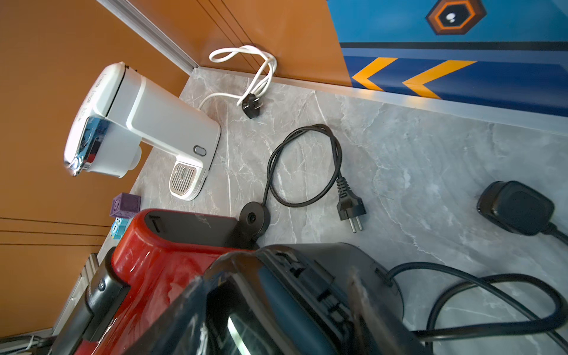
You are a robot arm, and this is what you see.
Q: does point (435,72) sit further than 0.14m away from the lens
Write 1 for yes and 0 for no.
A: 1
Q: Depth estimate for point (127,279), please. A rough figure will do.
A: 0.22m.
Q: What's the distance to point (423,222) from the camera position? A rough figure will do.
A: 0.25m.
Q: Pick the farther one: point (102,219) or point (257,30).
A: Point (102,219).
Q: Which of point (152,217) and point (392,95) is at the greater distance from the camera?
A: Point (392,95).
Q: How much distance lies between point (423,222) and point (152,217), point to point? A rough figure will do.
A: 0.34m.
